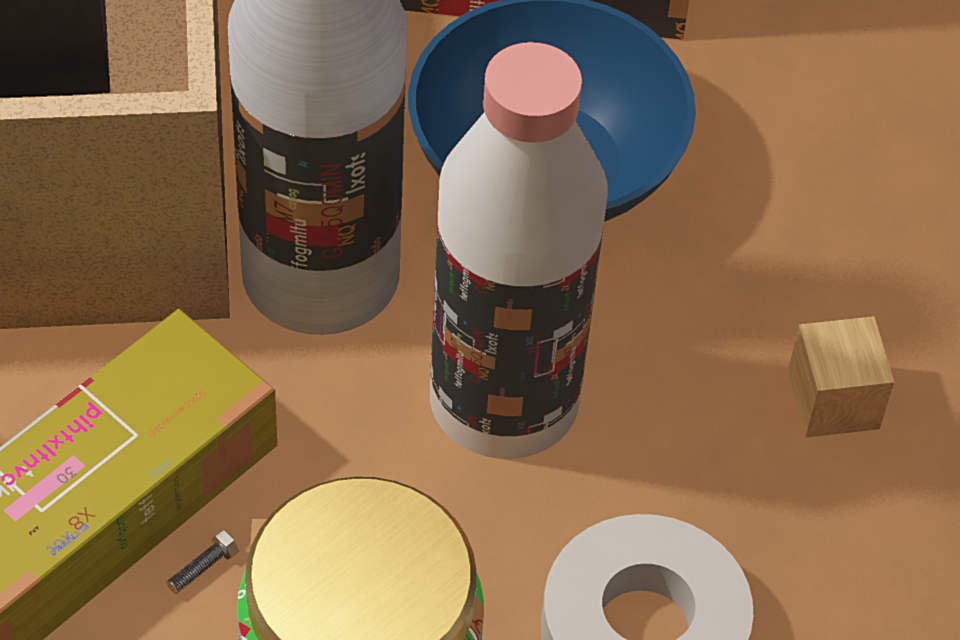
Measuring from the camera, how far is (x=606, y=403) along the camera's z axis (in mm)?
937

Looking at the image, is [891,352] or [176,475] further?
[891,352]

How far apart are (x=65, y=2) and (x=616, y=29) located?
21.4 cm

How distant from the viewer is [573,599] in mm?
867

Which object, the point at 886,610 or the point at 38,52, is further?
the point at 38,52

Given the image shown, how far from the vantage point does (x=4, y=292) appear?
92.7 cm

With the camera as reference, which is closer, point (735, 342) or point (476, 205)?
point (476, 205)

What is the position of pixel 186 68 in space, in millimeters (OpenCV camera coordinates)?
(-117, -101, 1018)

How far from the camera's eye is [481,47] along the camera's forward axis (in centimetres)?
100.3

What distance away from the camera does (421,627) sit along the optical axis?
2.354 feet

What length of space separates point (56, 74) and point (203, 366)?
0.546 ft

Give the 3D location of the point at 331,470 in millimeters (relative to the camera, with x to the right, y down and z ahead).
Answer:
(-53, 54, 915)

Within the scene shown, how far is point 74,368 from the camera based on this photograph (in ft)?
3.071

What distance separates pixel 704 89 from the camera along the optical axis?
3.371ft

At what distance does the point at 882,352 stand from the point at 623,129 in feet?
0.494

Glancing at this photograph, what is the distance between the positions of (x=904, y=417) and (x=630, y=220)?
0.434ft

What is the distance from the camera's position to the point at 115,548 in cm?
87.0
